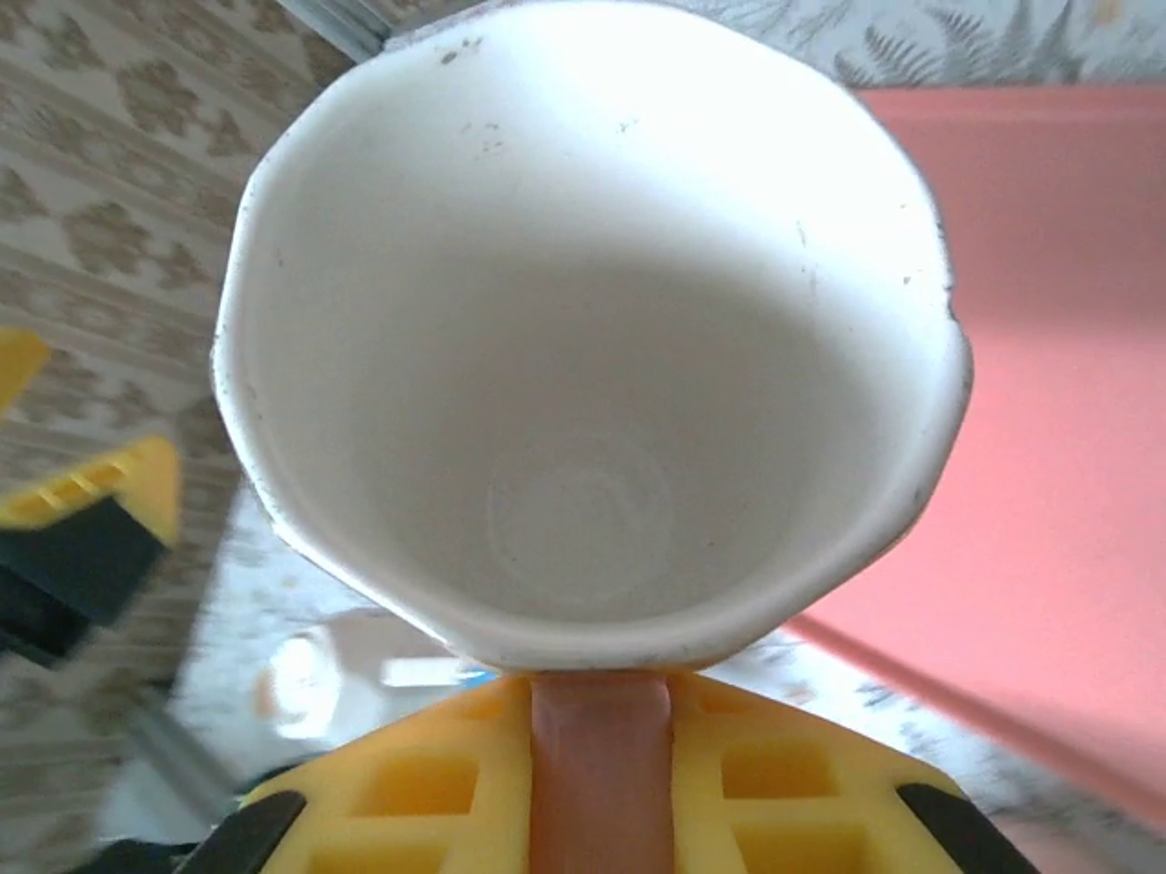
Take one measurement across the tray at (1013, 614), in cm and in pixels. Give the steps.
Physical size ≈ 28.7 cm
Edges: (977, 91), (977, 727)
Apparent size = 727 - 91 = 636 px
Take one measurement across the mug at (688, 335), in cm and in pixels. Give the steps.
Physical size ≈ 8.0 cm
Edges: (217, 335), (962, 335)
Apparent size = 962 - 217 = 745 px
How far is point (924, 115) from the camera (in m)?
0.353
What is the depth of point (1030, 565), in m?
0.281
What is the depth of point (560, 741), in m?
0.076
